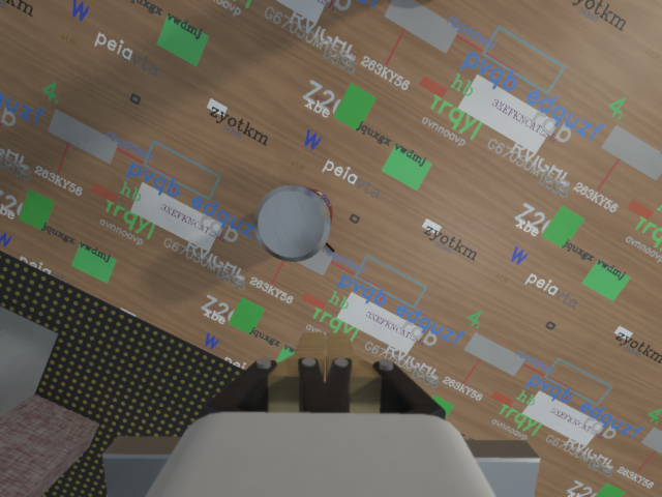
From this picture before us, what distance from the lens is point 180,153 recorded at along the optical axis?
12.67 inches

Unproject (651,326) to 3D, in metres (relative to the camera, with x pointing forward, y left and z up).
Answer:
(0.348, -0.377, -0.092)

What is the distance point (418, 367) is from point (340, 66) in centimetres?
35.1

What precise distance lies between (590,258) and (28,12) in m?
0.651

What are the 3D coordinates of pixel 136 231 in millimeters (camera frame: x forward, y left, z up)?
(338, 223, 20)

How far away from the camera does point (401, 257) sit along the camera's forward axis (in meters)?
0.338

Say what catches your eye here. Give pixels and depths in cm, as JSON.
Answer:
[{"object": "can", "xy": [293, 223], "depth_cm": 19.9}]

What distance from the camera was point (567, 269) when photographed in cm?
33.8

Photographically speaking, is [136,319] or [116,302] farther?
[136,319]

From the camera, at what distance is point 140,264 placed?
34.5 centimetres

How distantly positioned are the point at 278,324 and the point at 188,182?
0.192m

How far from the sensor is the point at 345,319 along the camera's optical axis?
1.158 ft

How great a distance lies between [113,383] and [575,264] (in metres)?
1.424

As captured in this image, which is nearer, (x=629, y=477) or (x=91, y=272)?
(x=91, y=272)

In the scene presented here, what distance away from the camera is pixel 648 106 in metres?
0.305

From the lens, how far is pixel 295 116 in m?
0.313

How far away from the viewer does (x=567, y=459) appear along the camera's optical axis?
38.2 centimetres

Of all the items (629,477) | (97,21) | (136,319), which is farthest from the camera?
(136,319)
